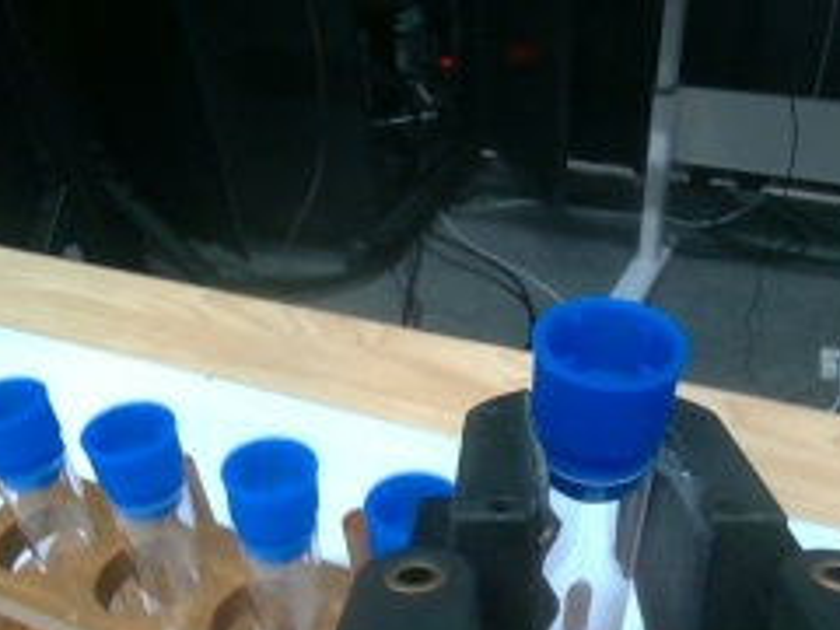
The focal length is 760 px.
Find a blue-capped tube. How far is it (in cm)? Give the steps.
Location: (271, 467)
Edges: (245, 556), (317, 541)
Apparent span = √((317 − 245)² + (556 − 541)²) = 74 px
Actual span ≈ 1.3 cm
Depth = focal length × actual span ÷ apparent span = 760 × 1.3 ÷ 74 = 13.4 cm
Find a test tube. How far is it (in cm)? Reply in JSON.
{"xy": [1, 411], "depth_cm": 14.9}
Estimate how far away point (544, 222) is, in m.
1.926
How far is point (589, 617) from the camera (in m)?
0.085
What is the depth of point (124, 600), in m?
0.167
